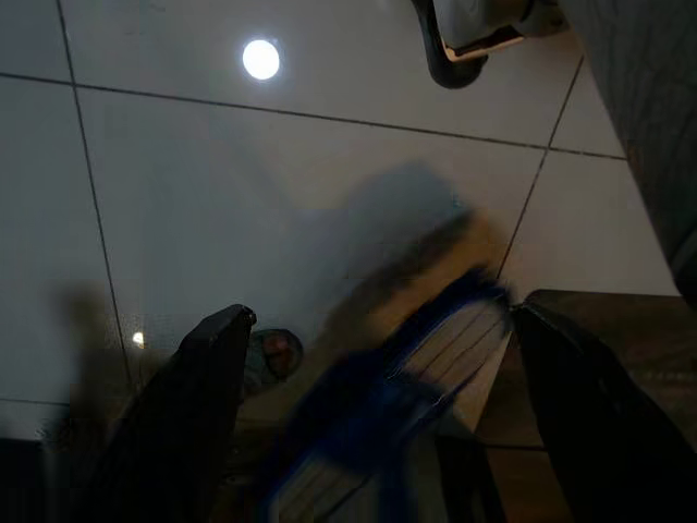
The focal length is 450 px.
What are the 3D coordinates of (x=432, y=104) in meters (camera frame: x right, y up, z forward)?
(0.097, 0.194, 0.551)

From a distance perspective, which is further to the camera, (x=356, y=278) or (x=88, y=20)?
(x=356, y=278)

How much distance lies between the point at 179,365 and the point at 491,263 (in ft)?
2.098

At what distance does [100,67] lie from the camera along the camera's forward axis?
20.88 inches

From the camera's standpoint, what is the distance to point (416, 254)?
2.179ft

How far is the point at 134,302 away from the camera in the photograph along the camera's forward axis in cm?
71.1

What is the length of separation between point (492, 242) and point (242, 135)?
38.1cm

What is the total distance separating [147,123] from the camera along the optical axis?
0.564m

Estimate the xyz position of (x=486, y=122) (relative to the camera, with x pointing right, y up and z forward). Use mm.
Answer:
(167, 175, 563)

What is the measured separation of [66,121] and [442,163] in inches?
19.14

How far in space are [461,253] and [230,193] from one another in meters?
0.343

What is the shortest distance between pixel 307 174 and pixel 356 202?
77mm

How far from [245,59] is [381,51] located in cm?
16.1

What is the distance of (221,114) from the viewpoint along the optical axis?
559 millimetres

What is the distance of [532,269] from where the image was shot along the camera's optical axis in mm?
678

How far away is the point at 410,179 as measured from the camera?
600 mm

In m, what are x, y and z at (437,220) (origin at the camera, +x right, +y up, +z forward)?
(0.118, 0.057, 0.635)

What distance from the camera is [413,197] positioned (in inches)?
24.18

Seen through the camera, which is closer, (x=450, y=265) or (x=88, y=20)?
(x=88, y=20)

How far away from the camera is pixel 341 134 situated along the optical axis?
57.0 centimetres
